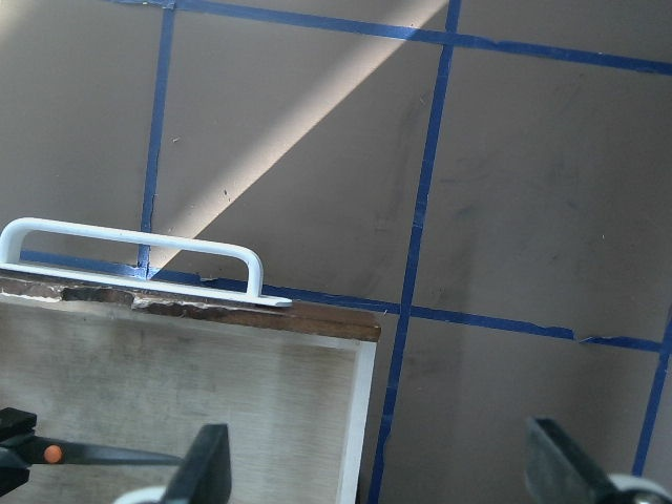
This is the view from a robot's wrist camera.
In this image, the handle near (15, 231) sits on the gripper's left.
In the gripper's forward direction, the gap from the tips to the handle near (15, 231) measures 144 mm.
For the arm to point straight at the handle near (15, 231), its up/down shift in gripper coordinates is 57 mm up.
